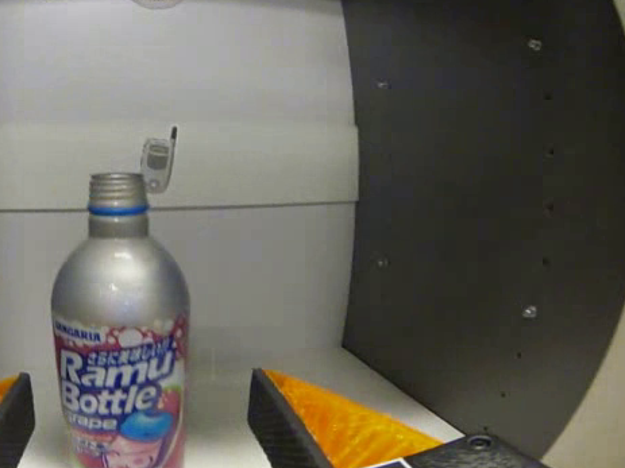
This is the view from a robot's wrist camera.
<question>Am I right that the point at (39, 157) is closer to the camera than the point at (259, 305), or not? Answer yes or no.</question>
<answer>Yes.</answer>
<question>Any idea how far the point at (165, 216) is from the point at (149, 97)? (in cm)</question>
<answer>Around 10.3 cm, point to point.</answer>
<question>How far is the point at (165, 216) from me, looking through this camera? (in cm)</question>
<answer>30.4 cm.</answer>
<question>Work out how far the point at (149, 97) is from the camera's viewpoint. (in cm)</question>
<answer>Its depth is about 28.7 cm.</answer>
<question>I'd like the distance from the camera to the point at (289, 16). (in cm)</question>
<answer>I'd say 32.9 cm.</answer>
<question>Could you estimate how far the point at (273, 37) is from the camera? (in cm)</question>
<answer>The point at (273, 37) sits about 32.4 cm away.</answer>
<question>Along the viewing direction, how far away is the point at (435, 349)? (in cm)</question>
<answer>Close to 28.9 cm.</answer>
